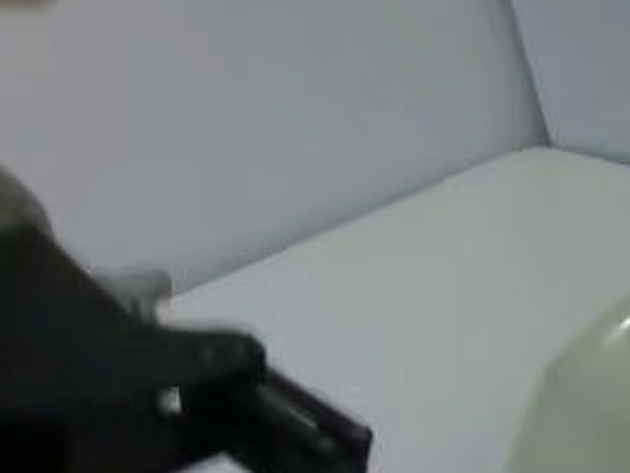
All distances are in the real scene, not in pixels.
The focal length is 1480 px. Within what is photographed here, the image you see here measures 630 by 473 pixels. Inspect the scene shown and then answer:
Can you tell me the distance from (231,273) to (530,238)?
0.672 feet

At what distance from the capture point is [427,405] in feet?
2.107

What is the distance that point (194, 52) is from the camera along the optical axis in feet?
2.885

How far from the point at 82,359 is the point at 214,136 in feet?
1.732

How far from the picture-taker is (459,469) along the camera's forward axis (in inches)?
22.72

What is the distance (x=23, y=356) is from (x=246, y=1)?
538 mm

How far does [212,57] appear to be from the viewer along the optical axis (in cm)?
88.4

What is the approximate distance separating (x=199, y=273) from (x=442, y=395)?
0.300 meters

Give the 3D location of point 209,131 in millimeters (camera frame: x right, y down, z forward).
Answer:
(-62, -63, 894)

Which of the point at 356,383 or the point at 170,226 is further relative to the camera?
the point at 170,226

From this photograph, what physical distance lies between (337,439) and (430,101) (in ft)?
1.930

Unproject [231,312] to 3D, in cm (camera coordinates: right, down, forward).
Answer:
(-4.7, 4.3, 84.0)

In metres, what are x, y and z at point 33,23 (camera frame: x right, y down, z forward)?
(-0.154, -0.117, 0.844)

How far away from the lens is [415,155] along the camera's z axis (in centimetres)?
94.4

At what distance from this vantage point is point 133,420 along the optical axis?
1.213 feet

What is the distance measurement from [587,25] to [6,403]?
575 mm

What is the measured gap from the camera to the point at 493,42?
94.2 cm

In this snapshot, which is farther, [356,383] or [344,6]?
[344,6]

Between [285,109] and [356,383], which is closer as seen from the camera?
[356,383]

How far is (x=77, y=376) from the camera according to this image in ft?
1.212

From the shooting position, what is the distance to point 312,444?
0.369 m
